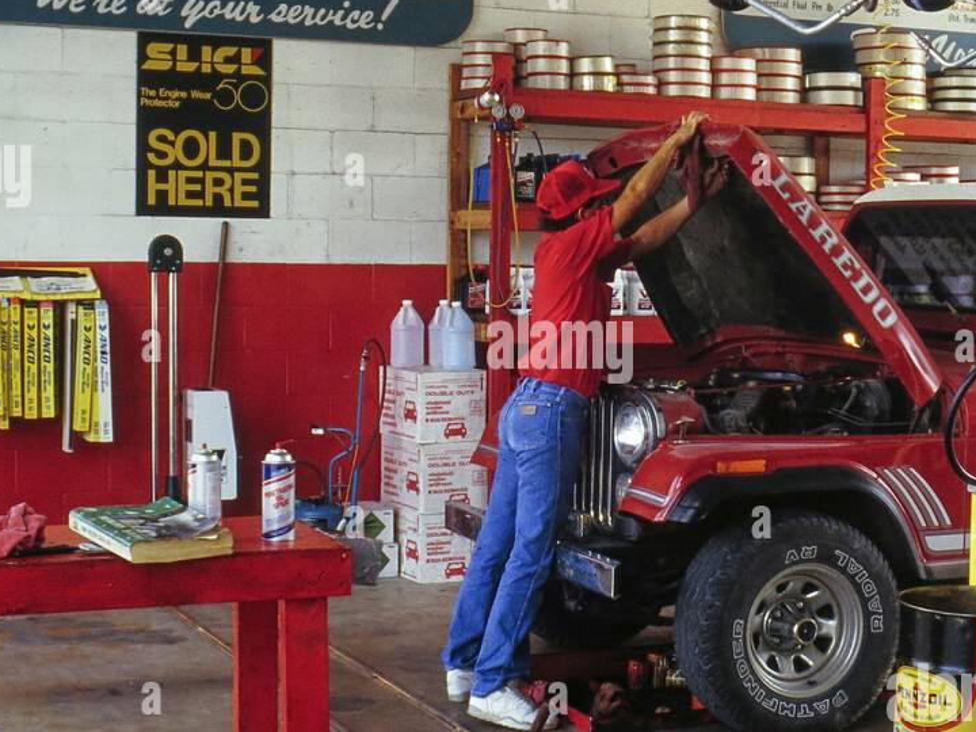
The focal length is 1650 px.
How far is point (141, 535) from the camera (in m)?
3.314
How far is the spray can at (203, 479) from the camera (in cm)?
346.5
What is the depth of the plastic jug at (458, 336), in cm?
839.1
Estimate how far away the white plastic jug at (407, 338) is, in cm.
849.2
